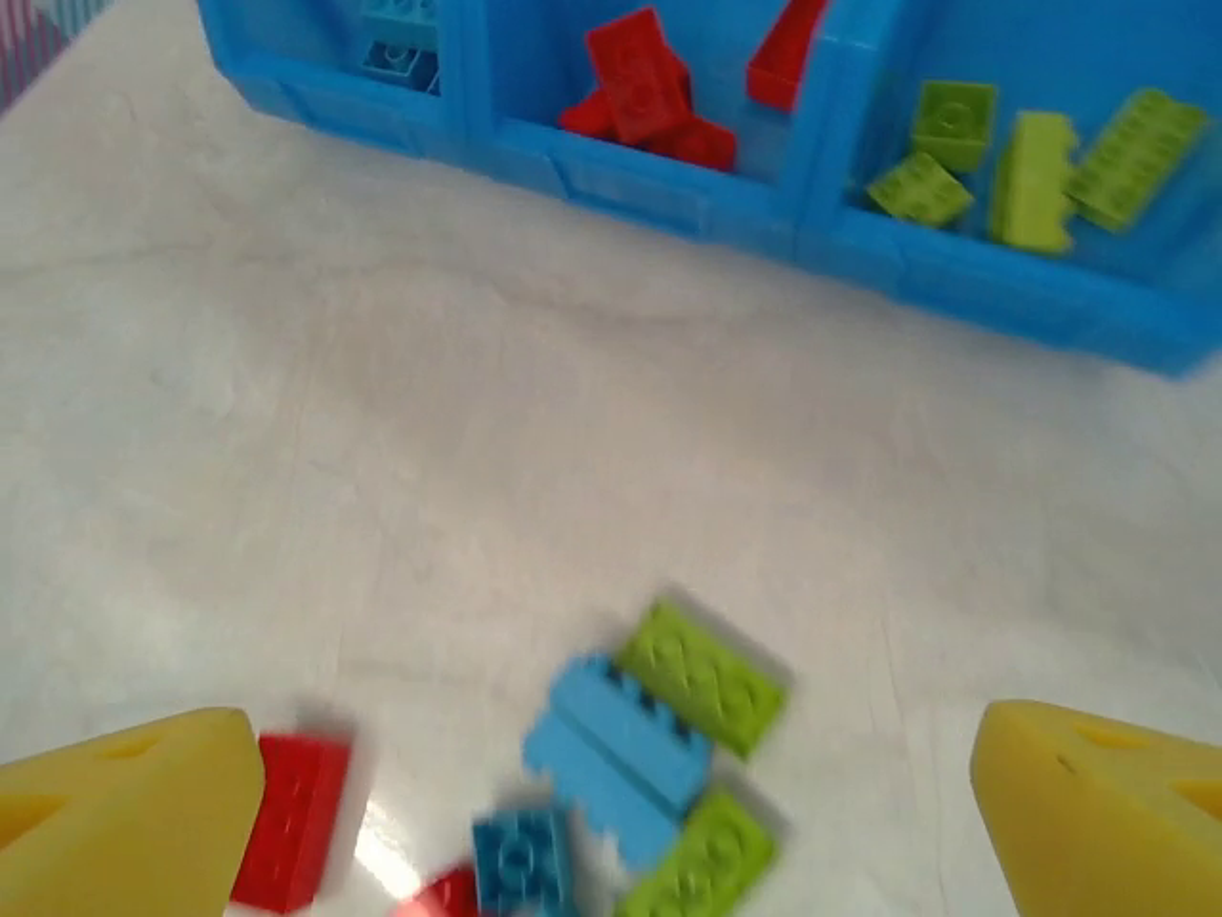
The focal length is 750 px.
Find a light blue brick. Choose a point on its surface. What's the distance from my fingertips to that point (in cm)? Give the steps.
Where the fingertips would meet: at (614, 744), depth ≈ 9.3 cm
Light blue brick: at (600, 698), depth ≈ 27.8 cm
Forward = object depth − fingertip depth = 27.8 − 9.3 = 18.5 cm
Right of the fingertips ≈ -0.2 cm
Down from the fingertips ≈ 5.3 cm
Distance = √(forward² + right² + down²) = √(18.5² + (-0.2)² + 5.3²) = 19.2 cm
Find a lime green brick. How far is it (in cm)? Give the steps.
Position in the image: (684, 667)
Edge pixels: (638, 629), (767, 729)
Apparent span = √((767 − 638)² + (729 − 629)²) = 163 px
Actual span ≈ 6.2 cm
Distance = focal length × actual span ÷ apparent span = 750 × 6.2 ÷ 163 = 28.5 cm
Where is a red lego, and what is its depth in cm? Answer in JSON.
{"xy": [302, 765], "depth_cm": 29.9}
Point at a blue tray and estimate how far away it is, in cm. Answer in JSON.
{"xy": [1135, 297], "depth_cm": 26.0}
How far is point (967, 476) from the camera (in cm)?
30.7
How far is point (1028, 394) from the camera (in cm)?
31.2
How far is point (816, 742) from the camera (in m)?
0.29
